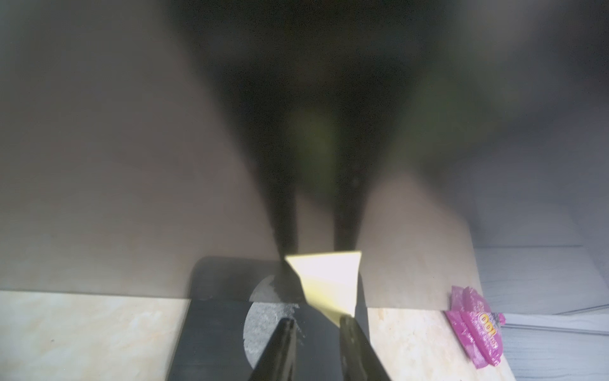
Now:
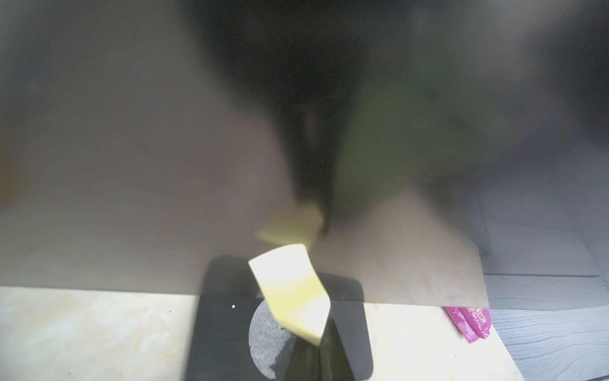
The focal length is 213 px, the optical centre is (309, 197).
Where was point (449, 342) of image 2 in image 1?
[454, 365]
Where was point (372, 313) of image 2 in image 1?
[376, 323]
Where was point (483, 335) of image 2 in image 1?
[493, 362]
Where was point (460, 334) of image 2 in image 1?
[467, 358]
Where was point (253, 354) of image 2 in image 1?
[246, 348]
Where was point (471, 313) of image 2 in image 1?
[481, 335]
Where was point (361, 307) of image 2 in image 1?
[365, 314]
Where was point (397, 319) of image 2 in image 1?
[402, 332]
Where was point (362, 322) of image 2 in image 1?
[365, 330]
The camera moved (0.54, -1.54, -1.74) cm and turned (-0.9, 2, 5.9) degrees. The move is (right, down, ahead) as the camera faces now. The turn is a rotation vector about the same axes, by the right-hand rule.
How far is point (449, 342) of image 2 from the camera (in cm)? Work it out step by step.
Match in image 1: (454, 365)
Lens distortion: small, but non-square pixels can throw off triangulation
Depth ≈ 43.6 cm
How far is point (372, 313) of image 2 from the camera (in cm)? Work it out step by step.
Match in image 1: (376, 323)
Lens distortion: small, but non-square pixels can throw off triangulation
Depth ≈ 37.3 cm
